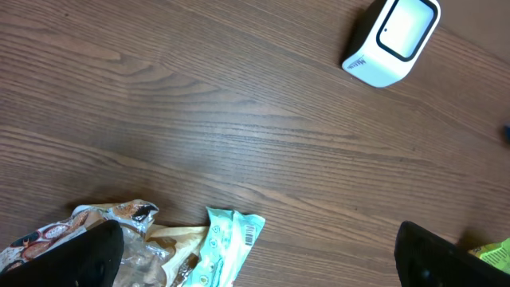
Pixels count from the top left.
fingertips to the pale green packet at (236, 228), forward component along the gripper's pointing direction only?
Roughly 176 millimeters.
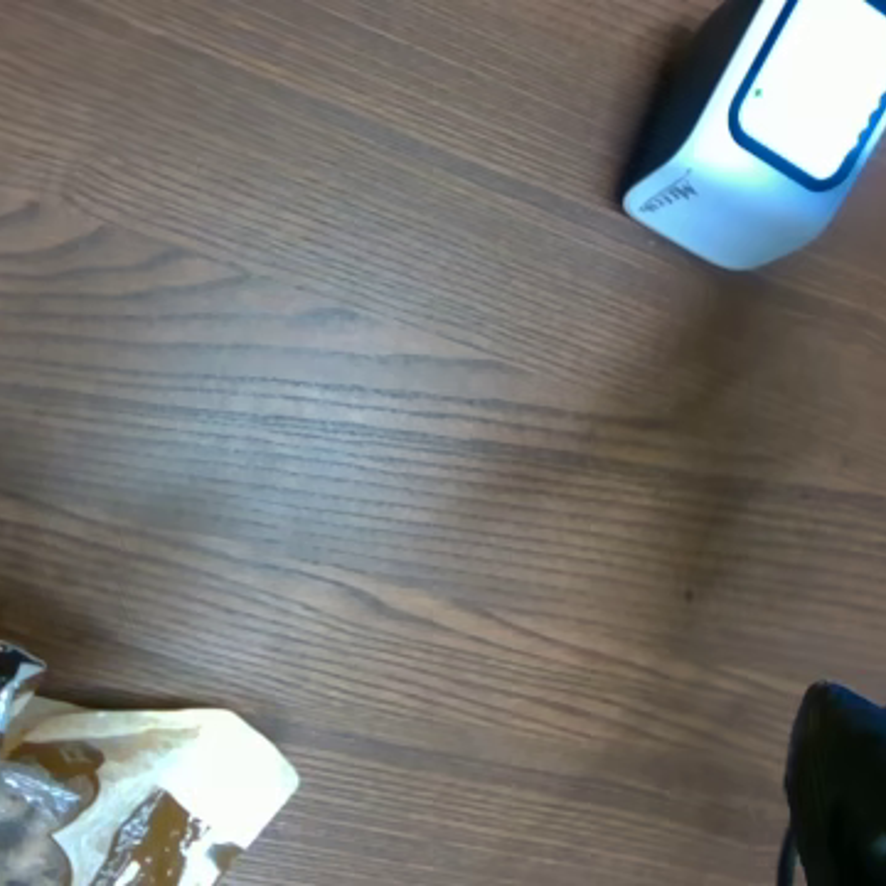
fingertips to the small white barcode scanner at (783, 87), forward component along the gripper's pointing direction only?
Roughly 329 millimeters.
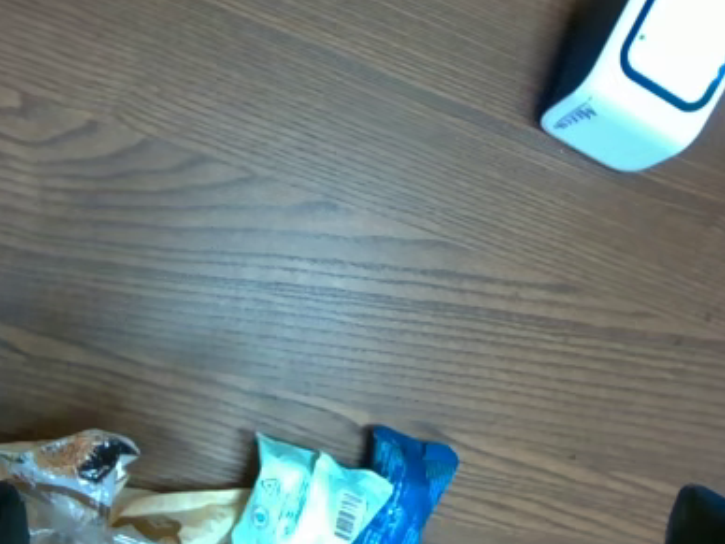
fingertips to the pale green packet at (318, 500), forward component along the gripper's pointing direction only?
Roughly 176 millimeters.
